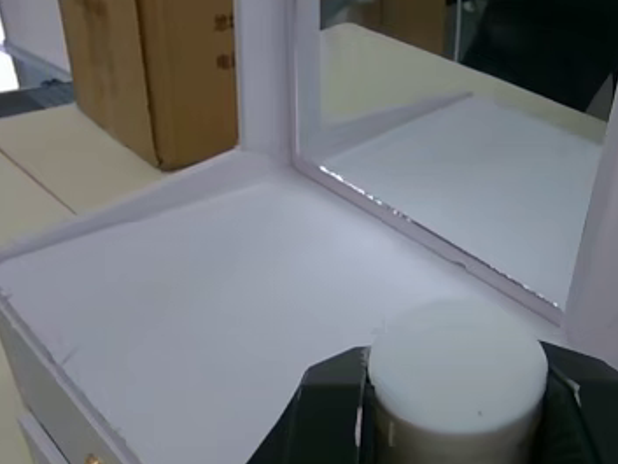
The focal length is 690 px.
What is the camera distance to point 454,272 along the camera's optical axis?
0.22 metres

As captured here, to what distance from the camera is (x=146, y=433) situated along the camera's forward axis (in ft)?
0.57

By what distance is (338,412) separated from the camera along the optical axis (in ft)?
0.24

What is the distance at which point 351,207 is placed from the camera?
0.861 ft

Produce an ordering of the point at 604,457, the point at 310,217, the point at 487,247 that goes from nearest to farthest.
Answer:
the point at 604,457, the point at 487,247, the point at 310,217

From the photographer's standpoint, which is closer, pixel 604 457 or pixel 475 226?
pixel 604 457

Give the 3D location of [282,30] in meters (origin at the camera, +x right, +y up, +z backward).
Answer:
(-0.009, 0.074, -0.266)

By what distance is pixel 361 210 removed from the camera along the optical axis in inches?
10.14

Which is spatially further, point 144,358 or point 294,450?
point 144,358

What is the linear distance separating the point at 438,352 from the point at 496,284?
0.13 m

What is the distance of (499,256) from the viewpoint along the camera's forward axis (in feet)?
0.69

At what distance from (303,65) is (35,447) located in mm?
170

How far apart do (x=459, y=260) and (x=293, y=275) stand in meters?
0.06

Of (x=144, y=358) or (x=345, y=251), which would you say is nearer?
(x=144, y=358)

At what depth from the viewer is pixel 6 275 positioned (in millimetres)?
233

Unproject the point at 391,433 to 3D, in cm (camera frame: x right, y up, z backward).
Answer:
(1.0, -2.4, -8.0)

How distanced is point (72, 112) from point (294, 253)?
0.49m

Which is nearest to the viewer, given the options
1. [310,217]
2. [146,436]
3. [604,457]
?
[604,457]

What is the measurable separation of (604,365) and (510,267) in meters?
0.13

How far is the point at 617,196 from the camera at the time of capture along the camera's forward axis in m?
0.17

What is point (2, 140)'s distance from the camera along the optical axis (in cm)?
63.4

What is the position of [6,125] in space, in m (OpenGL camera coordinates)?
(-0.268, 0.093, -0.658)

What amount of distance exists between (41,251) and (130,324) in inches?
2.09
